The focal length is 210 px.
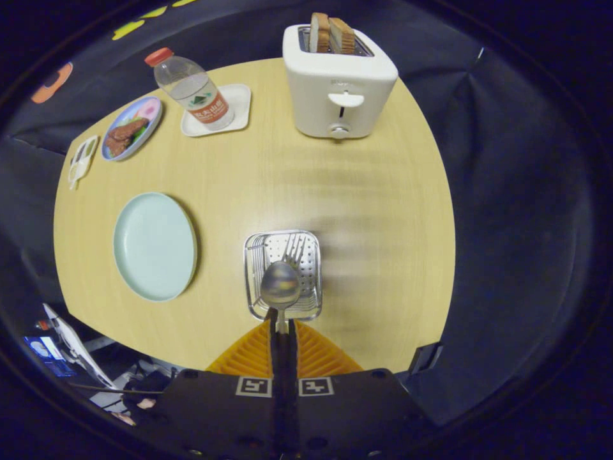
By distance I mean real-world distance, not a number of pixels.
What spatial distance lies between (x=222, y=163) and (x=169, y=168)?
0.115 metres

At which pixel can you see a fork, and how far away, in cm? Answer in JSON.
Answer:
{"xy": [294, 251], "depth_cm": 30.0}

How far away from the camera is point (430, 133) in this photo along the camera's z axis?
0.313 metres

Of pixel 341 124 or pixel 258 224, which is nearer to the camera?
pixel 341 124

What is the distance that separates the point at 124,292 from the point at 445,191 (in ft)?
2.276

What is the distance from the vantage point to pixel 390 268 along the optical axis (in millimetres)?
302

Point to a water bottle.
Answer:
(190, 91)

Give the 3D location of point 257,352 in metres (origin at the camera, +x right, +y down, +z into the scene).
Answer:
(-0.025, 0.075, 0.089)

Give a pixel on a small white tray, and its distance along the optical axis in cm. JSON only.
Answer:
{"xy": [240, 105], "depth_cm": 30.8}

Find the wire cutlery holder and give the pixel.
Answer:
[255, 300]

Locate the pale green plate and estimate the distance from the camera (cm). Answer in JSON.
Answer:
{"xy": [154, 246], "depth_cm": 29.6}

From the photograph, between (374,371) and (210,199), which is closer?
(374,371)

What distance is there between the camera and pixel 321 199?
30.9cm

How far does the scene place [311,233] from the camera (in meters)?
0.301

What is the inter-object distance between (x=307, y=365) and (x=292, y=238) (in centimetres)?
23.0

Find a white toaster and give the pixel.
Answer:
(338, 82)

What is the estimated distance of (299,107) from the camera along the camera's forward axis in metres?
0.223

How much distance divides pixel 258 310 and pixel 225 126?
370 millimetres

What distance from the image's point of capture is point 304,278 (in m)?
0.298

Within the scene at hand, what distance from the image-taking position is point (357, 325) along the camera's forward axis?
11.66 inches

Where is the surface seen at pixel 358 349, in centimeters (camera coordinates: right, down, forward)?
(9.7, 23.5, 29.2)

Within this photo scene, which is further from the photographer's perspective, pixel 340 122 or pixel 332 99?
pixel 340 122

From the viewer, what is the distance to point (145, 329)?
288mm
